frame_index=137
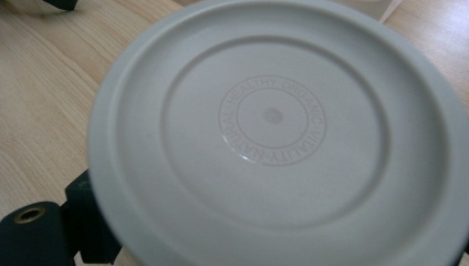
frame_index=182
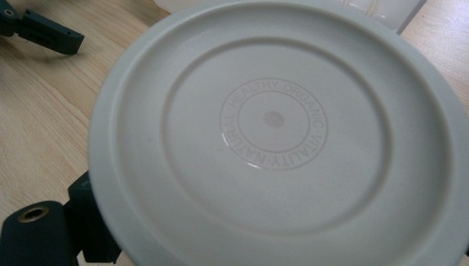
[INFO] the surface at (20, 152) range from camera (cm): 16.8
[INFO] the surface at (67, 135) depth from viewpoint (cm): 17.4
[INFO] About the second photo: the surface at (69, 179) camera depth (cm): 15.7
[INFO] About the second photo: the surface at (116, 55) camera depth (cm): 21.6
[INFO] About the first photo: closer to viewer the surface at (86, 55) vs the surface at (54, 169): surface at (54, 169)
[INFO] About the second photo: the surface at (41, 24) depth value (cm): 18.4
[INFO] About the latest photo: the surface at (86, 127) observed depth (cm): 17.7
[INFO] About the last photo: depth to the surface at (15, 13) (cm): 17.5
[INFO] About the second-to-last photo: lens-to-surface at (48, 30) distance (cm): 19.6
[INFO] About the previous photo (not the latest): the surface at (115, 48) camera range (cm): 18.5
